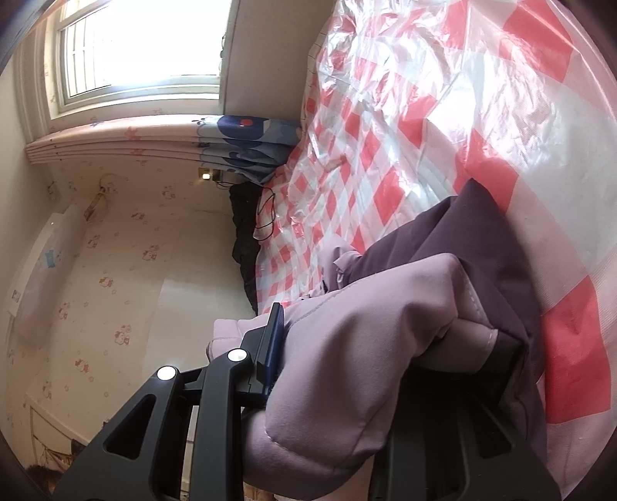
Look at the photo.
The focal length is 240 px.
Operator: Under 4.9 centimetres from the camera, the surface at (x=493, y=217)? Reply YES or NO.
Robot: NO.
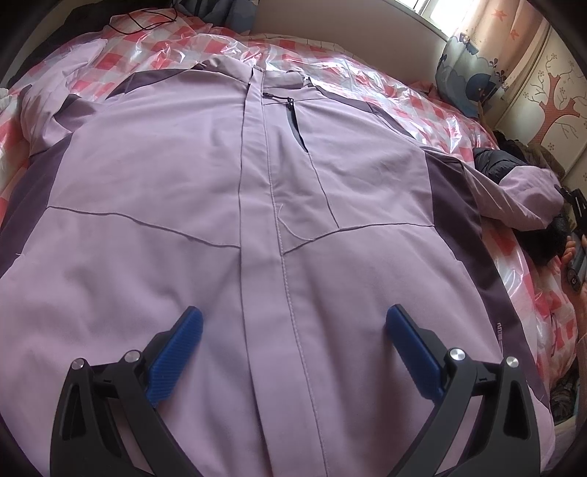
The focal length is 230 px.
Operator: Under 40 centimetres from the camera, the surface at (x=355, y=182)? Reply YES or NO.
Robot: YES.
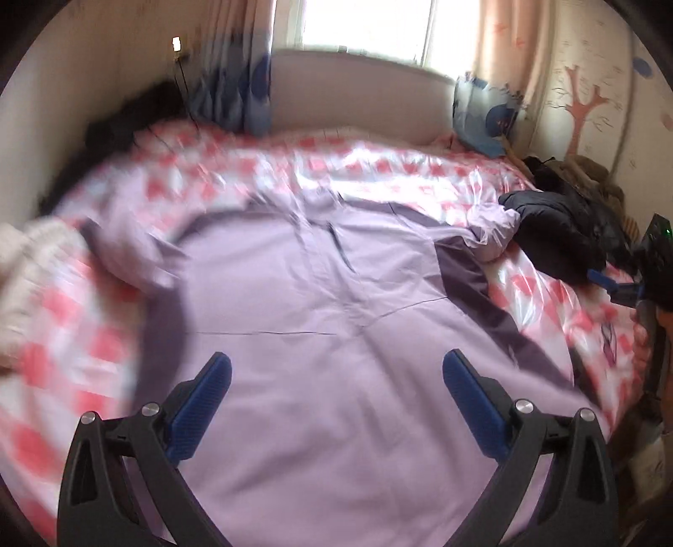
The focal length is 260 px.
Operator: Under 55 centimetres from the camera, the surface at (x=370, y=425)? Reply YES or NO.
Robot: YES.
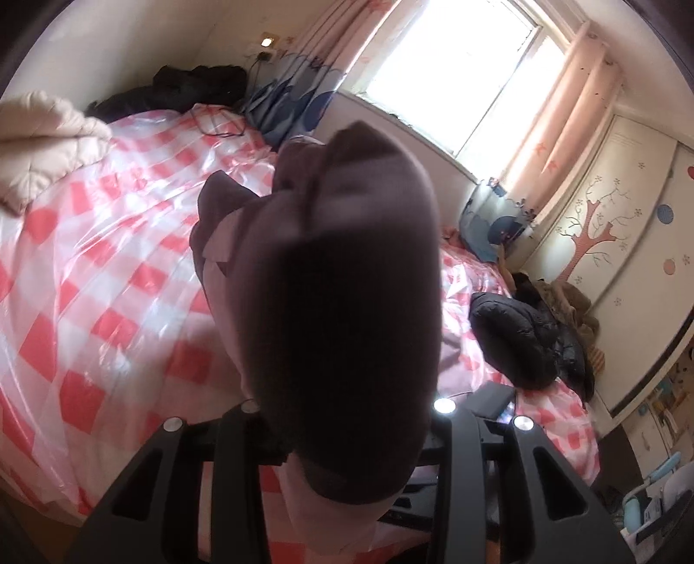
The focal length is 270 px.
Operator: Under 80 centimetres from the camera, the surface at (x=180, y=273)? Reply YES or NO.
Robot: YES.
